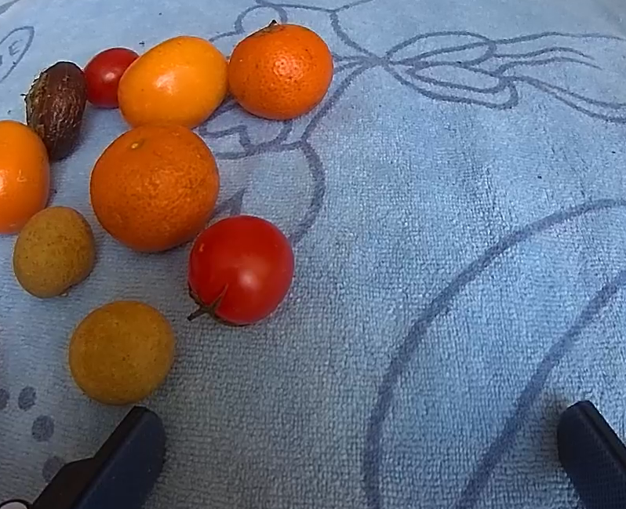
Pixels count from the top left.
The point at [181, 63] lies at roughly 0.16 m from the camera.
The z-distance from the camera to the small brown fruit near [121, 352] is 0.11 m.
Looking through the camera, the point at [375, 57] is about 0.20 m away.
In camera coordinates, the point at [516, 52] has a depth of 0.20 m.
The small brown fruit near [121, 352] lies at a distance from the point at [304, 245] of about 0.06 m.
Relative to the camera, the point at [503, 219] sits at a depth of 0.14 m.
